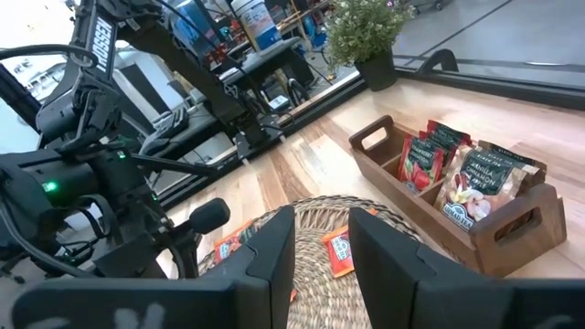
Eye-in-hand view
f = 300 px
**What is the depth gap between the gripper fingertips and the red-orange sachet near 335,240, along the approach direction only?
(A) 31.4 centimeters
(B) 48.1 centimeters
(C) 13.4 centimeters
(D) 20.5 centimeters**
(D) 20.5 centimeters

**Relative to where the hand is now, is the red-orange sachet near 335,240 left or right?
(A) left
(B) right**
(B) right

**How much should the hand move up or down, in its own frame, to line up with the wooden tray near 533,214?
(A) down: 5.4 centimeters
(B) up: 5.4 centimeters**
(A) down: 5.4 centimeters

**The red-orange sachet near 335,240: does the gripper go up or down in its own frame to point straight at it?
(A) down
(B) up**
(A) down

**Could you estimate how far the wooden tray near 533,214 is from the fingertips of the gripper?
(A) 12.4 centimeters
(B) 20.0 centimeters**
(B) 20.0 centimeters

